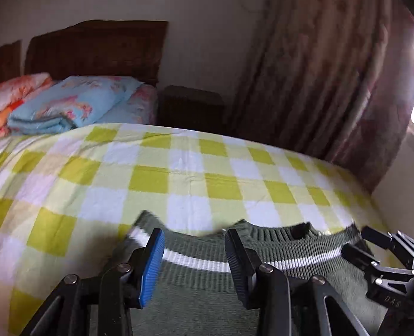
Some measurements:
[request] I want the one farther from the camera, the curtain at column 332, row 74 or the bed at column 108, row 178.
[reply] the curtain
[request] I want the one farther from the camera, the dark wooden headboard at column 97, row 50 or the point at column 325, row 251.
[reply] the dark wooden headboard at column 97, row 50
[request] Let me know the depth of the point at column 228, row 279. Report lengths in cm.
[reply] about 15.2 cm
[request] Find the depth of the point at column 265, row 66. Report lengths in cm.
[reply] about 110.5 cm
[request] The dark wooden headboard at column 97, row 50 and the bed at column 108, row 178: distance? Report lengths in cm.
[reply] about 154.8 cm
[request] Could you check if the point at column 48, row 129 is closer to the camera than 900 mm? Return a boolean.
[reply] true
